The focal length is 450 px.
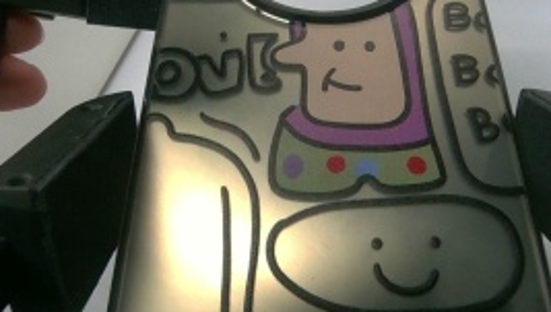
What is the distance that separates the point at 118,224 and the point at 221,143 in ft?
0.082

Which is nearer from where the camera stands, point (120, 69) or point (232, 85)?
point (232, 85)

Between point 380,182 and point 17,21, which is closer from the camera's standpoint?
point 380,182

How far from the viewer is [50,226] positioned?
0.218 feet

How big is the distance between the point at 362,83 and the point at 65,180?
0.183 feet

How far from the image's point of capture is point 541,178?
0.269 ft

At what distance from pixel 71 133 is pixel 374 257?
55 mm

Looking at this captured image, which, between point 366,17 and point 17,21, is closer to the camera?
point 366,17

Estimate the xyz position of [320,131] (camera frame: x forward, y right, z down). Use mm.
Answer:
(85, 9, -5)

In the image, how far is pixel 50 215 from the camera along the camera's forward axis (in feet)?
0.217

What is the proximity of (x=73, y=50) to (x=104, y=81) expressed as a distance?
31mm

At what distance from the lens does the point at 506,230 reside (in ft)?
0.247

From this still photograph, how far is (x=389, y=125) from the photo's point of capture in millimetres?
85

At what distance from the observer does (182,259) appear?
0.079 metres

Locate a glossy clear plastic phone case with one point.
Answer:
(341, 186)

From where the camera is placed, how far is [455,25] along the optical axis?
9.2 centimetres

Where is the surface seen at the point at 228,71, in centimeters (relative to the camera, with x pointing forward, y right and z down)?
(9.2, -1.0, -1.7)

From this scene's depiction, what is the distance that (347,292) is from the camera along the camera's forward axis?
0.242ft
